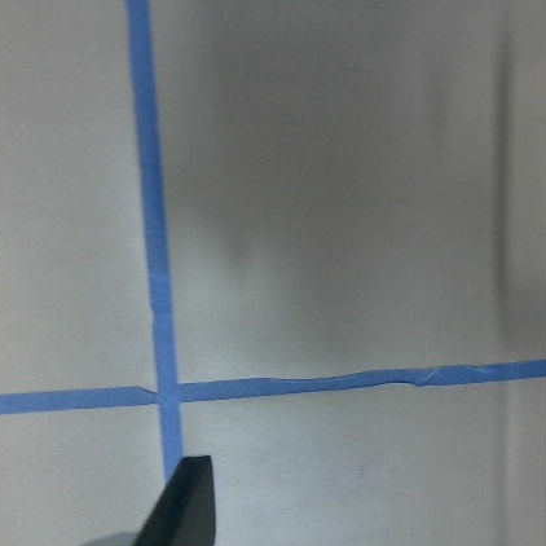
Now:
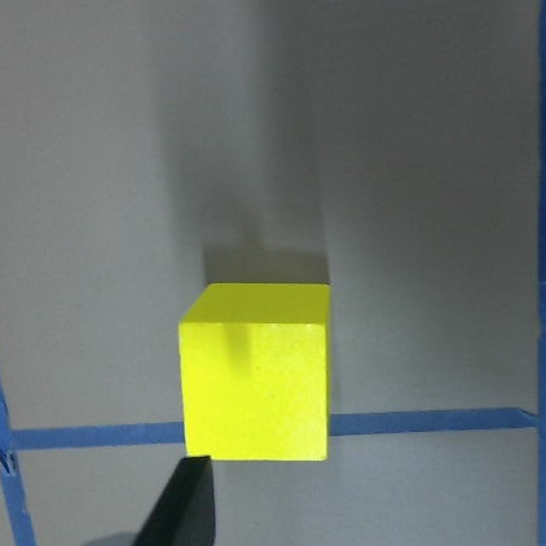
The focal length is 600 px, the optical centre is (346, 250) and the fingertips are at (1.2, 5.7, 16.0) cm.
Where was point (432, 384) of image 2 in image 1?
[51, 368]
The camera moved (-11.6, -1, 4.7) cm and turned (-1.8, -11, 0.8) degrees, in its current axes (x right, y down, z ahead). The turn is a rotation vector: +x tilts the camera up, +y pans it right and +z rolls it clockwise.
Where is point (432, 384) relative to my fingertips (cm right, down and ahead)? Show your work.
Match in image 1: (51, 368)
Lens distortion: small
Corrected for the turn = (51, 368) rotated by (1.8, 11, -0.8) degrees = (186, 344)
Shift in x = 186 - 432 = -246 px
Pixels from centre = 186 - 346 = -160 px
Depth = (focal length * move right - pixels from centre * move ahead) / shift = (600 * (-11.6) - (-160) * 4.7) / (-246) = (-6960 - (-752)) / (-246) = -6208 / (-246) = 25.2 cm
Right of the camera = (x - centre x) * depth / focal length = (432 - 346) * 25.2 / 600 = 3.6 cm
Down from the camera = (y - centre y) * depth / focal length = (384 - 250) * 25.2 / 600 = 5.6 cm
From the fingertips = (right, down, depth) - fingertips = (3.6, 5.6, 25.2) - (1.2, 5.7, 16.0) = (2.4, -0.1, 9.2) cm
If I closed now, would that point be between the fingertips? no
